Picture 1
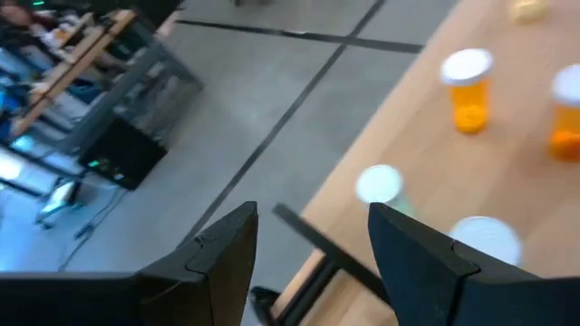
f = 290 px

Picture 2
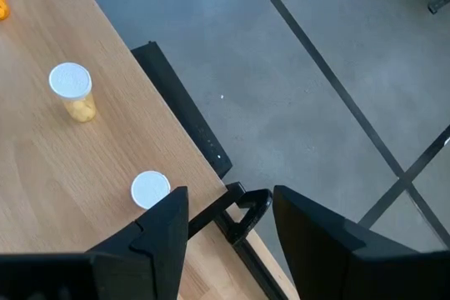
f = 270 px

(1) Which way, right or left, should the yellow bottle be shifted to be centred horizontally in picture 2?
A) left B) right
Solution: B
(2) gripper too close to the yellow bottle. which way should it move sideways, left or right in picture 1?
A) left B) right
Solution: A
